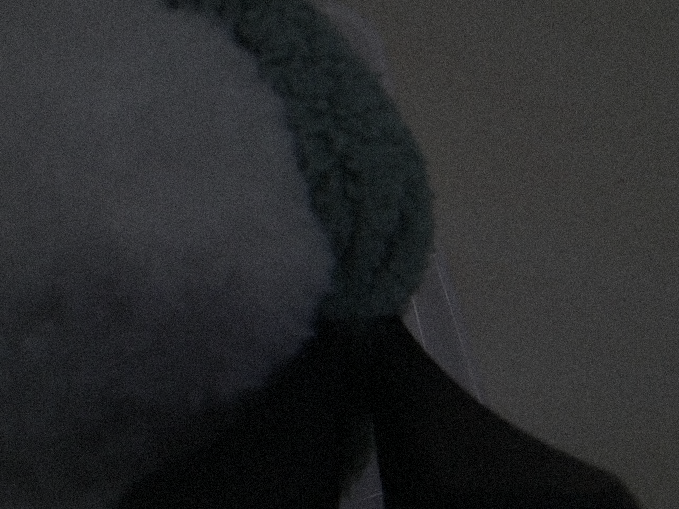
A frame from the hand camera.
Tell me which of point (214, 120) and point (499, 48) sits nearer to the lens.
point (214, 120)
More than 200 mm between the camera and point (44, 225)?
no
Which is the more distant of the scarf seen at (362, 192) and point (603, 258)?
point (603, 258)
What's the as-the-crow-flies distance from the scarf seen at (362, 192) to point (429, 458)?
56 mm
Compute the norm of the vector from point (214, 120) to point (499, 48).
256 mm
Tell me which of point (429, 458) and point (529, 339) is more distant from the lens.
point (529, 339)
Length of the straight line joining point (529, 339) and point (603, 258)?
63 mm
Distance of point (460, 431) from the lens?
69 mm
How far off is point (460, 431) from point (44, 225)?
71 mm
